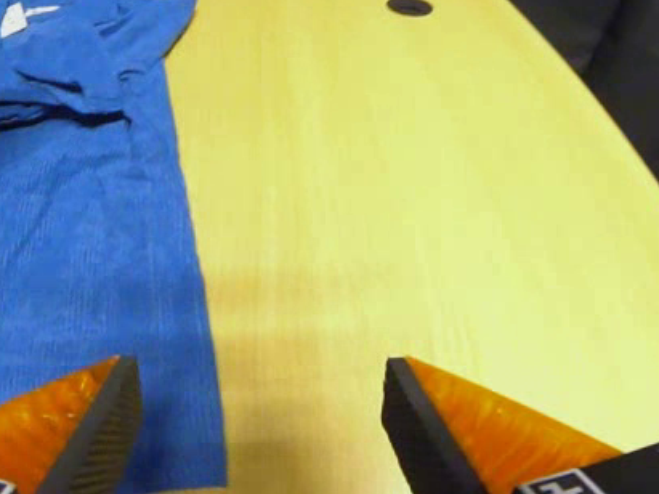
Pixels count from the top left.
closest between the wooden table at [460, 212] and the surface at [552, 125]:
wooden table at [460, 212]
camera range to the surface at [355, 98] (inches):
16.4
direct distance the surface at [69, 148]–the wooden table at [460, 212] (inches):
11.5
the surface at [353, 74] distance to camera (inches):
17.3
